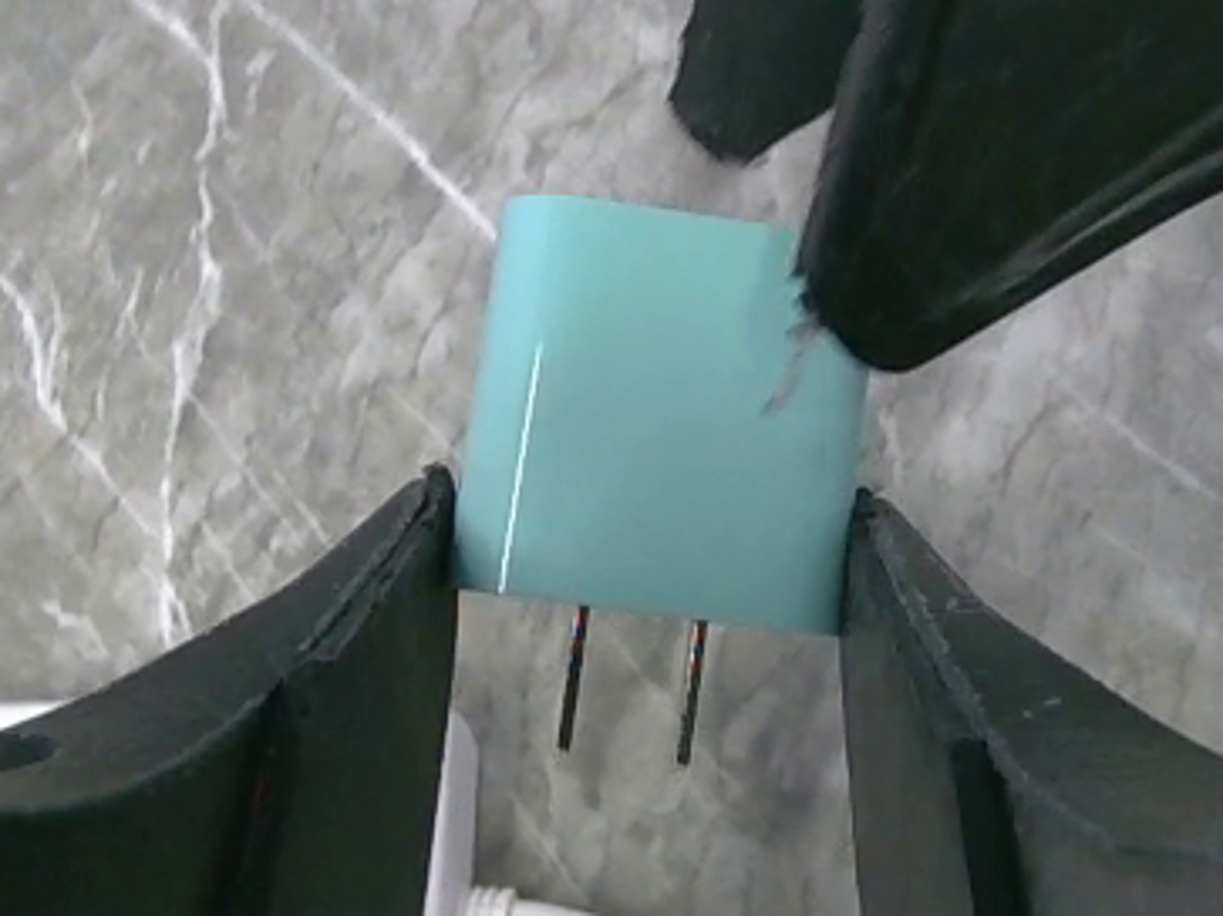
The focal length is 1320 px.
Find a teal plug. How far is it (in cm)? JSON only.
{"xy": [662, 456], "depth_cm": 13.2}
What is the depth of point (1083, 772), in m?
0.074
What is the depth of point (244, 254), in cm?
32.6
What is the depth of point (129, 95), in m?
0.352
